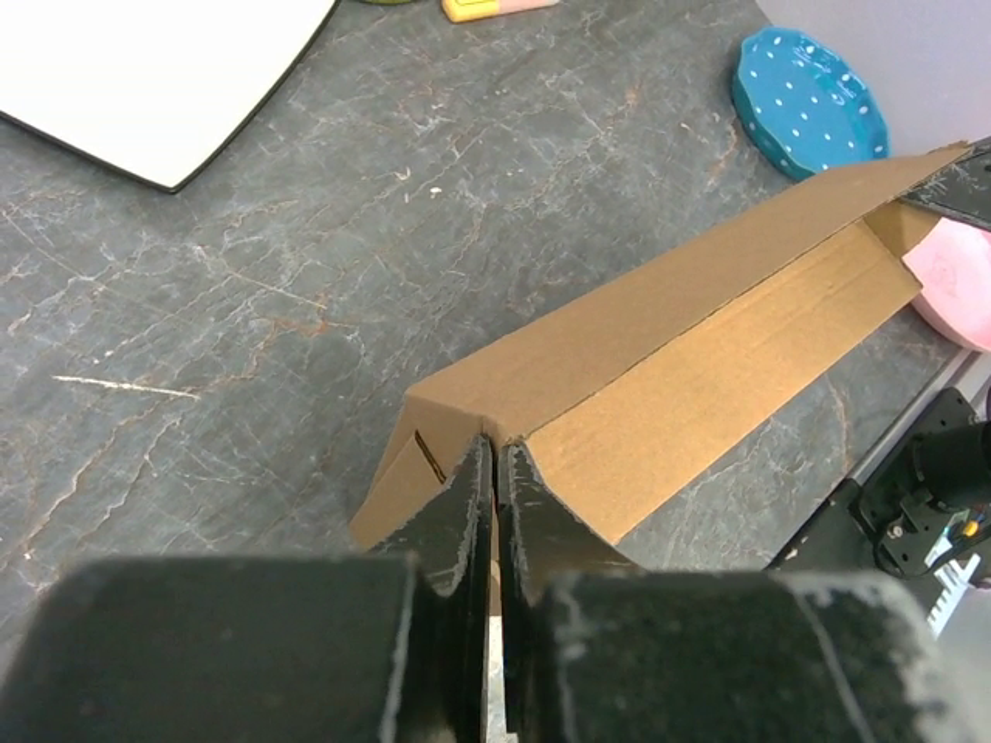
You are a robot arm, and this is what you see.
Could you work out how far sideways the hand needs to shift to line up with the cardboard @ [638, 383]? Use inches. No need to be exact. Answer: Just about 2 in to the right.
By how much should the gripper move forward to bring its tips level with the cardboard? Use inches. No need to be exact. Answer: 2 in ahead.
